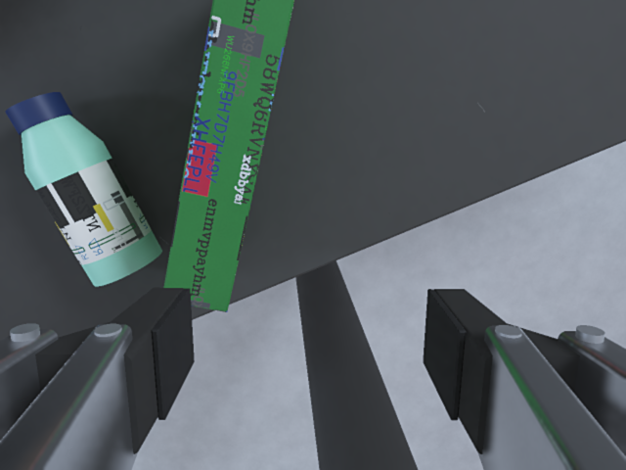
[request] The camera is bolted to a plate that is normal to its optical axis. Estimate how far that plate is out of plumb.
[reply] 73°.
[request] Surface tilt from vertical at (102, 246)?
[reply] 83°.
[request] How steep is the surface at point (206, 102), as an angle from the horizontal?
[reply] 0°.
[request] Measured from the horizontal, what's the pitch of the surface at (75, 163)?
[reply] 32°.
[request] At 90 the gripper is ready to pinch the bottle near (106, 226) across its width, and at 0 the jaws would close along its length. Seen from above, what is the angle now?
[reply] 67°.
